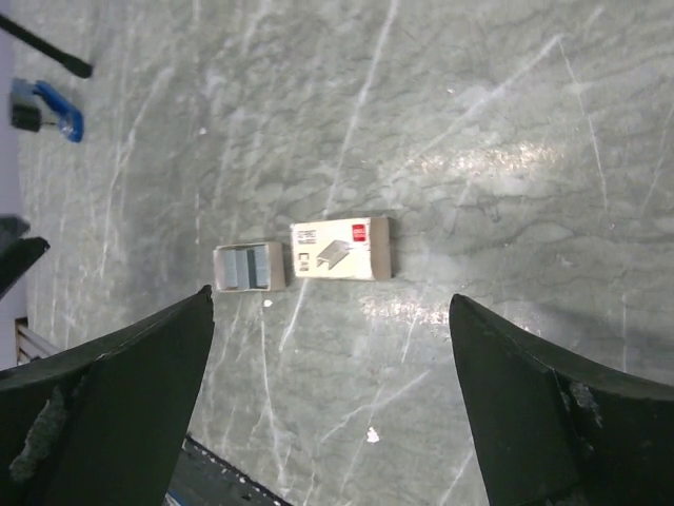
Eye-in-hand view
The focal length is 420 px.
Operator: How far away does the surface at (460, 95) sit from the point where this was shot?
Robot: 18.5cm
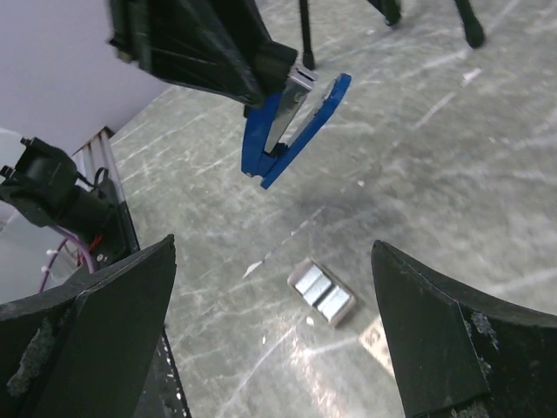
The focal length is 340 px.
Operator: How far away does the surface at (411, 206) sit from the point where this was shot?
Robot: 30.5cm
